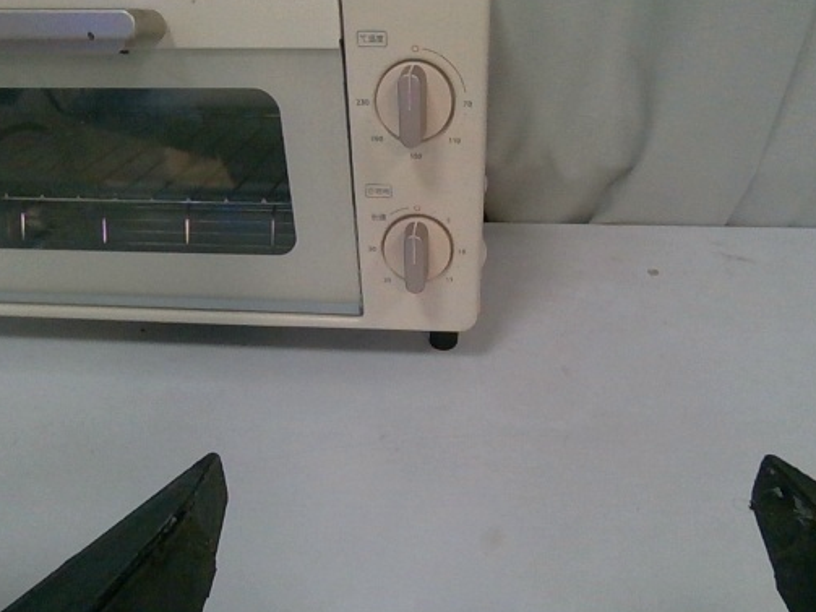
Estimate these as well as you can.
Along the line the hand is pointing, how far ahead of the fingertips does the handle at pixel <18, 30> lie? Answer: 221 millimeters
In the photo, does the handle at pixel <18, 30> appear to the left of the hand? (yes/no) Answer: Yes
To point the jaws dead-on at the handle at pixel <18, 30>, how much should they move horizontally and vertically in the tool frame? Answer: Left by 181 millimeters, up by 42 millimeters
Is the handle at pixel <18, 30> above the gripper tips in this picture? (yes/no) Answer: Yes
